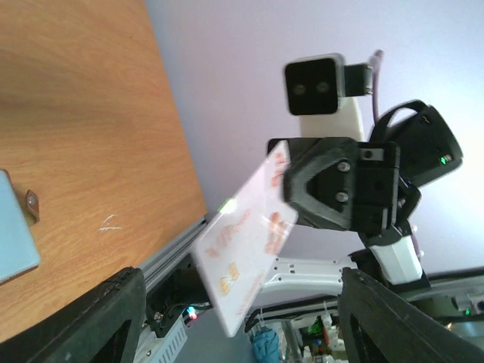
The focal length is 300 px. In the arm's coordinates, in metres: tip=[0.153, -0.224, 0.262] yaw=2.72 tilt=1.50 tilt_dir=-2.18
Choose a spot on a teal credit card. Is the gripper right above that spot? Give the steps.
Teal credit card: pixel (19, 253)
Spot straight below the gripper: left of the image
Offset right in the image: about 0.050 m
Offset up in the image: about 0.110 m
Image right, in the arm's axes = (cos(yaw), sin(yaw)) = (cos(2.72), sin(2.72)) = (-0.912, 0.409)
Image up, in the arm's axes = (-sin(yaw), cos(yaw)) = (-0.409, -0.912)
Move = offset right * image right + offset up * image up = 0.050 * (-0.912, 0.409) + 0.110 * (-0.409, -0.912) = (-0.091, -0.080) m
Goal = tip + move = (0.153, -0.224) + (-0.091, -0.080) = (0.062, -0.304) m
Distance to move = sqrt((-0.091)^2 + (-0.080)^2) = 0.121 m
Lined up (within 0.02 m)? 0.121 >= 0.02, so no
